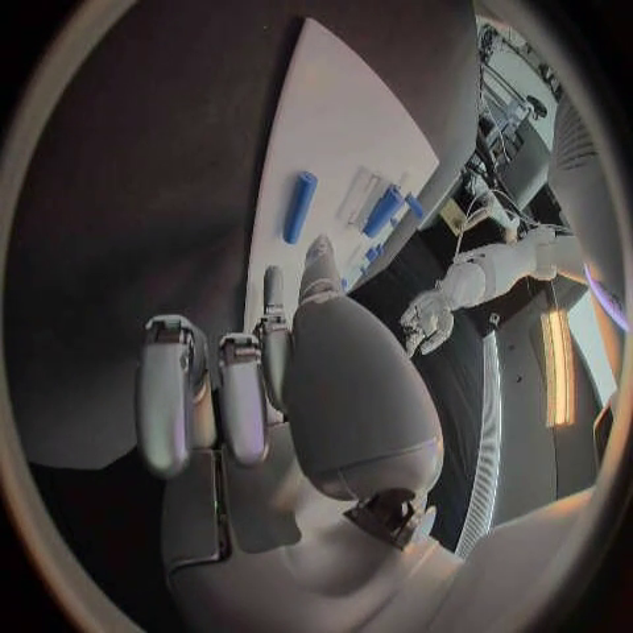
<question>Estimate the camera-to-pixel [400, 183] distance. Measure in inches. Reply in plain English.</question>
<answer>That's 9.0 inches.</answer>
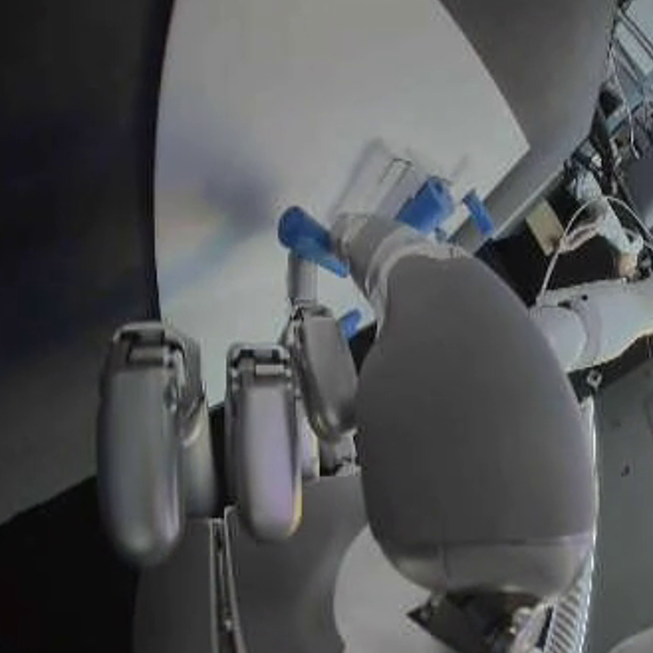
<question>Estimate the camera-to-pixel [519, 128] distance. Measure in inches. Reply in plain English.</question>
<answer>That's 7.9 inches.</answer>
